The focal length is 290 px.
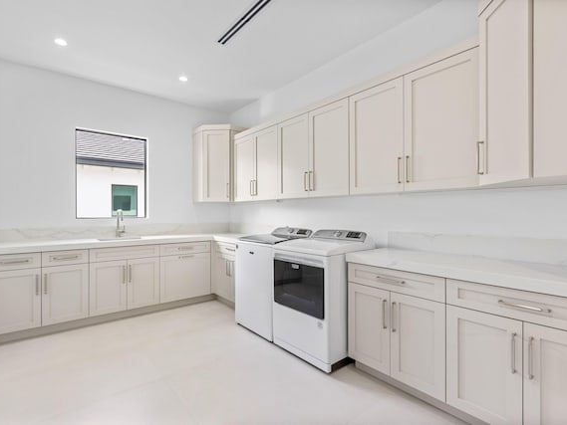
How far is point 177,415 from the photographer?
1.76 m

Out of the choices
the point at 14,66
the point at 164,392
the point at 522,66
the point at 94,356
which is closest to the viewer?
the point at 522,66

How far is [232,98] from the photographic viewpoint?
4.12 m

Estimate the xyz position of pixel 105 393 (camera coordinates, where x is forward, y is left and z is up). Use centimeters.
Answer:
(195, 121, -123)

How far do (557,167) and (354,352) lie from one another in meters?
1.72

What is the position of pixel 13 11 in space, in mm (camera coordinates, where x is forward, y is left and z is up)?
(2249, 2139, 1593)

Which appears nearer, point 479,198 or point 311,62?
point 479,198

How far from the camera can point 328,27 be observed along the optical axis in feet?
8.35

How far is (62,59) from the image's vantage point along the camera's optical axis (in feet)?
9.73

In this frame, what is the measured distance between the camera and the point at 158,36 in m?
2.61

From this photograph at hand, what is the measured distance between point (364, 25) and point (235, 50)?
1.22 metres

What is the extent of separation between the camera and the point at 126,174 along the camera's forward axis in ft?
12.9

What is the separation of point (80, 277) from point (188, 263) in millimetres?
1193

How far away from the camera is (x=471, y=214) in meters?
2.13

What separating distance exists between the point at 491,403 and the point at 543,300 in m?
0.63

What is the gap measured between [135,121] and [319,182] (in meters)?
2.72

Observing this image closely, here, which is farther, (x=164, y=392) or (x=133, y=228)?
(x=133, y=228)

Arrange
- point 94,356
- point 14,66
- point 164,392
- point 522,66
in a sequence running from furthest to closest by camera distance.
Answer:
point 14,66, point 94,356, point 164,392, point 522,66

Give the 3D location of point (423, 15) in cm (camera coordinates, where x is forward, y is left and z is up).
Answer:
(239, -112, 159)

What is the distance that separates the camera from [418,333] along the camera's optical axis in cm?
188

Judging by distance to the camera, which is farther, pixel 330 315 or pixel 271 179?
pixel 271 179

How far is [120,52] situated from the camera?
2852 millimetres

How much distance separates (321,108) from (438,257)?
1646 millimetres
